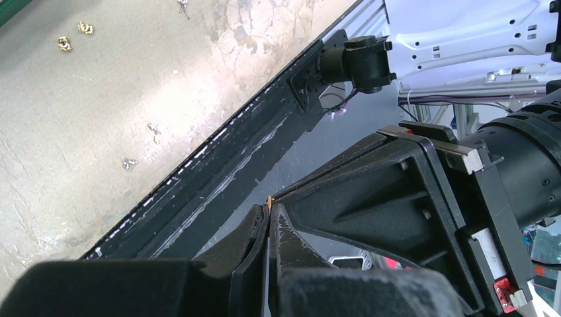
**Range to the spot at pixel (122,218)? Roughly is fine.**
Approximately 34 centimetres.

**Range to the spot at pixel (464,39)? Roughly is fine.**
Approximately 39 centimetres.

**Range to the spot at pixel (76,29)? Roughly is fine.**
Approximately 29 centimetres.

